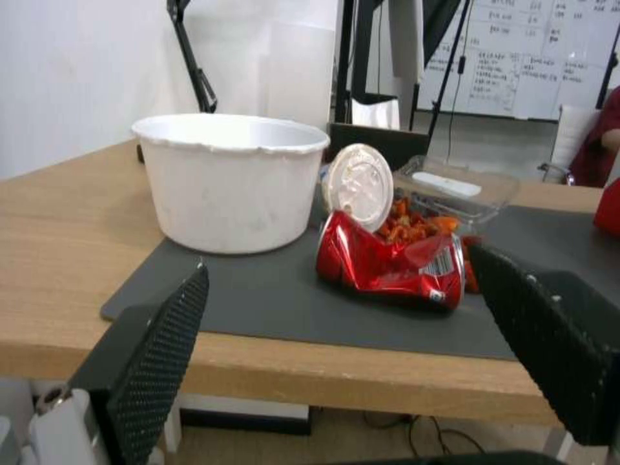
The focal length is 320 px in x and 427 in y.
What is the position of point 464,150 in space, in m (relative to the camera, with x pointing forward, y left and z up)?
(2.683, -1.326, 0.540)

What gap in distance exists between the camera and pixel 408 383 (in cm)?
21.3

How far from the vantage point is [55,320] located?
243 mm

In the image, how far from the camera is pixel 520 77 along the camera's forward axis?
7.789ft

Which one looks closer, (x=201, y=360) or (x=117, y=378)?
(x=117, y=378)

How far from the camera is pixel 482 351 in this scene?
242 millimetres

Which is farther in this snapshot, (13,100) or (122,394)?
(13,100)

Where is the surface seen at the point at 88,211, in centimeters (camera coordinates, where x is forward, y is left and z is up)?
(41.5, 29.4, 2.3)

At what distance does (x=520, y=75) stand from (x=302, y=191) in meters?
2.732

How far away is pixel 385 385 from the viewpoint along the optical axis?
21.3 cm

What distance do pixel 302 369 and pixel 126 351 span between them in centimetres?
15.3

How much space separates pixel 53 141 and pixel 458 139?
2.708m

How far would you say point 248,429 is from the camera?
1.159 meters

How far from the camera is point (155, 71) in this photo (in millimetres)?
780

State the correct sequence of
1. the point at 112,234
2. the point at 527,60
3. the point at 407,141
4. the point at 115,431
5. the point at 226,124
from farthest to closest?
1. the point at 527,60
2. the point at 407,141
3. the point at 226,124
4. the point at 112,234
5. the point at 115,431

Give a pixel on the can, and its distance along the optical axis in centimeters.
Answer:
(388,264), 29.5 centimeters

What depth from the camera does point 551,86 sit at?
2.380m

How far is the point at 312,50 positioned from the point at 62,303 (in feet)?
2.031
